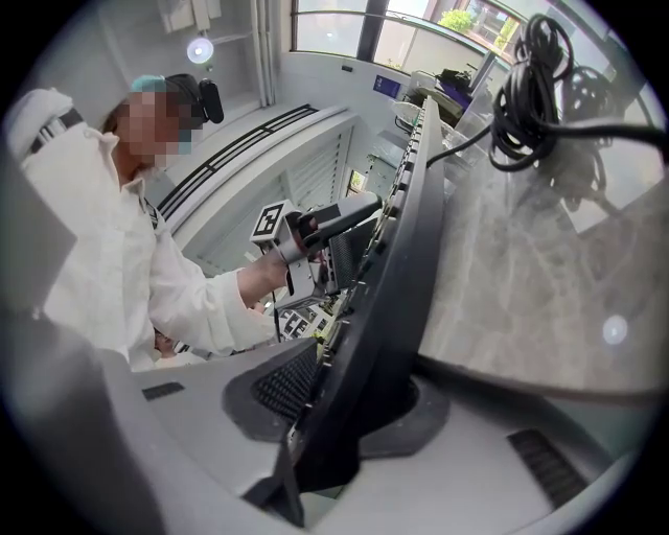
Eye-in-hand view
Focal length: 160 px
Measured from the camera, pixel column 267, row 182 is 78.7 in away.
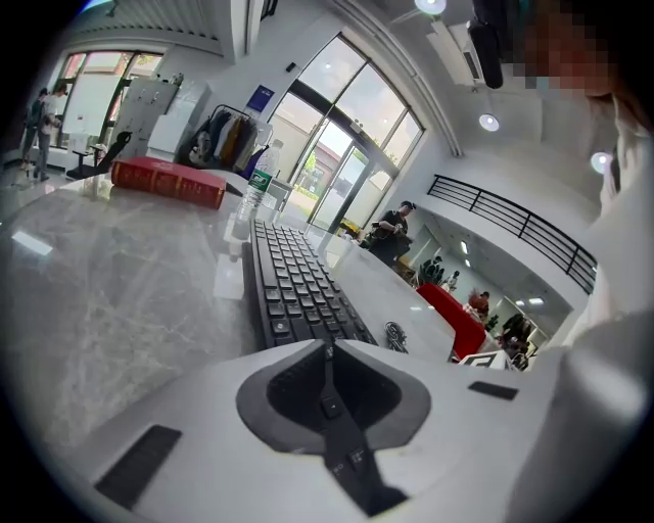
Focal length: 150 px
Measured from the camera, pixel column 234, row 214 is 13.4 in away.
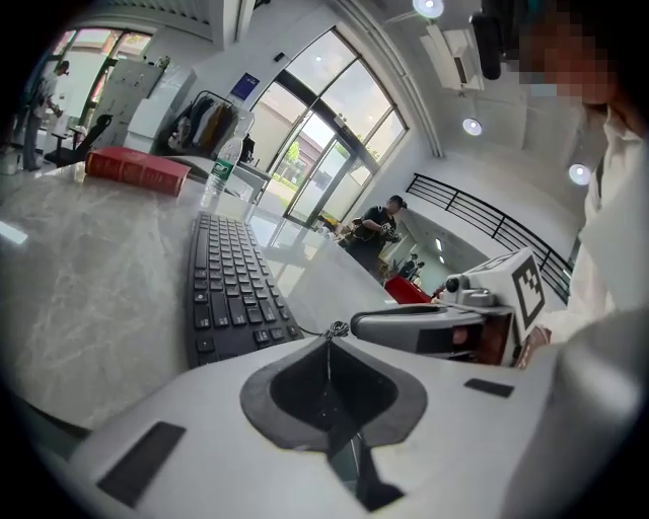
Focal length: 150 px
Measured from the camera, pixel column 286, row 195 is 134.2 in away.
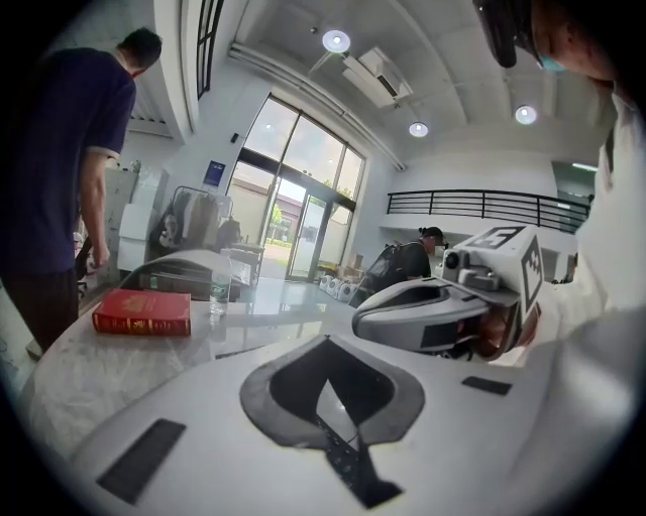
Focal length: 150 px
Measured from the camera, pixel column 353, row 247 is 183.0 in away.
